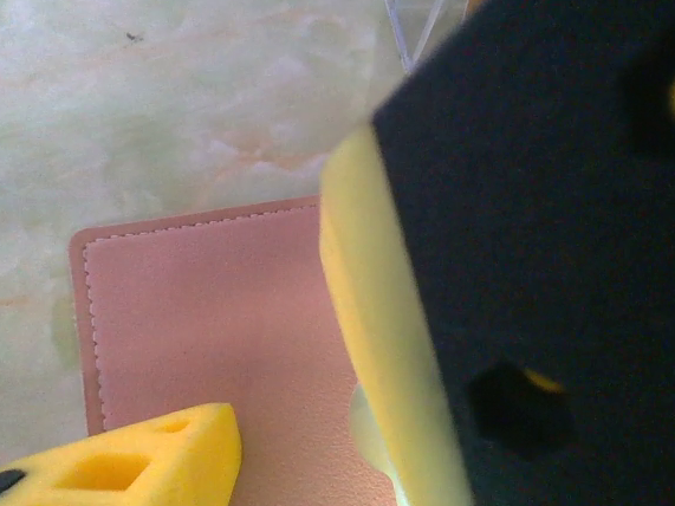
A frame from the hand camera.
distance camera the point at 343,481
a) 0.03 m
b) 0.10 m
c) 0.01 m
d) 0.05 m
b)
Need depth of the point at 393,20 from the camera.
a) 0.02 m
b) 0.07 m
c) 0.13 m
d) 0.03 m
c)
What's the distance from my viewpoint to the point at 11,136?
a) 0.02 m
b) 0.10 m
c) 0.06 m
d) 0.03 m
b)
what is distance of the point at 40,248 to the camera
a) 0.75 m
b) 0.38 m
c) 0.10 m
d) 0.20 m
c)
